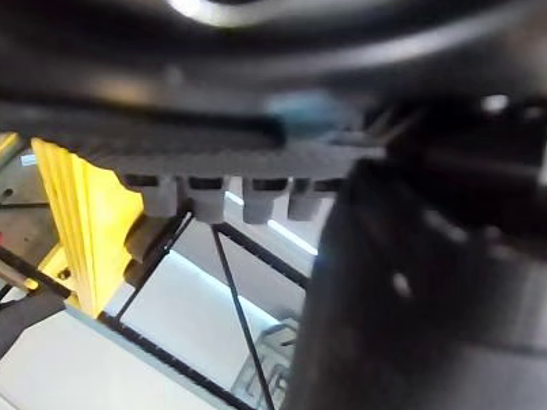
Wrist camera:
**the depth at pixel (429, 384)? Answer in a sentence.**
The camera sees pixel (429, 384) at a depth of 0.048 m.

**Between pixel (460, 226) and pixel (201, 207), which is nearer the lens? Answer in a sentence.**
In the comparison between pixel (201, 207) and pixel (460, 226), the closer to the camera is pixel (460, 226).

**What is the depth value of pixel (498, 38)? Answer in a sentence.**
The distance between the camera and pixel (498, 38) comes out to 0.051 m.

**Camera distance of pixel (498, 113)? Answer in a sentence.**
Measured from the camera, pixel (498, 113) is 0.055 m away.

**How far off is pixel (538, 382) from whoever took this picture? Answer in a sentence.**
In camera coordinates, pixel (538, 382) has a depth of 0.046 m.

